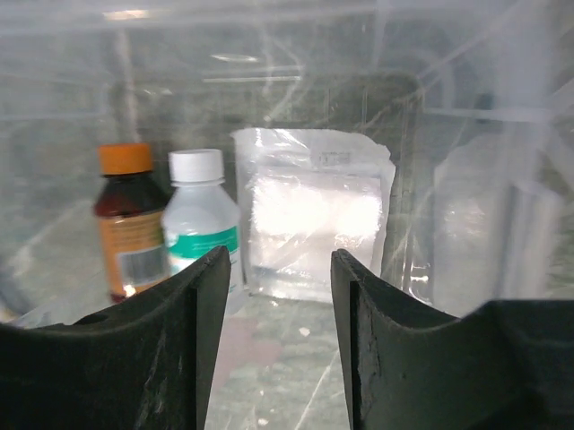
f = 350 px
Prompt: If I pad the canvas so the white bottle at (200, 221) ends up centred, which side needs no padding, right or left?
(A) left (B) right
Response: (B) right

Prompt: Would the horizontal pixel coordinate of the centre be smaller than that of the white cap at (198, 165)?
(A) yes (B) no
Response: (B) no

Prompt: To centre the white bottle at (200, 221) in the frame, would a left or right pan of the camera help?
(A) right (B) left
Response: (B) left

Prompt: Suppose the arm on whichever side of the frame is closer handles the white cap at (198, 165). Is that the left-side arm?
(A) no (B) yes
Response: (B) yes

